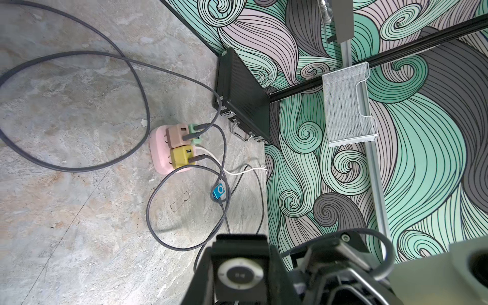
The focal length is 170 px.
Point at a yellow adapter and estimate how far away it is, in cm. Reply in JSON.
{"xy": [182, 153], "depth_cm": 34.1}
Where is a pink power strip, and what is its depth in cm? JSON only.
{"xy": [160, 148], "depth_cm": 34.5}
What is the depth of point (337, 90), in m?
0.659
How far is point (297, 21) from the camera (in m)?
0.537
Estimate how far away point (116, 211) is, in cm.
29.4
